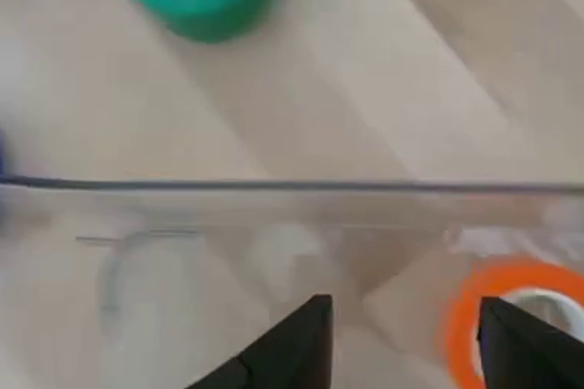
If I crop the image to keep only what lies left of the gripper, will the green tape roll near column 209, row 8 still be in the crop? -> Yes
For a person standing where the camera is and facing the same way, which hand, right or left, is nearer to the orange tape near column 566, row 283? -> Right
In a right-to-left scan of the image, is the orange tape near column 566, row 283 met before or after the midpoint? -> Before
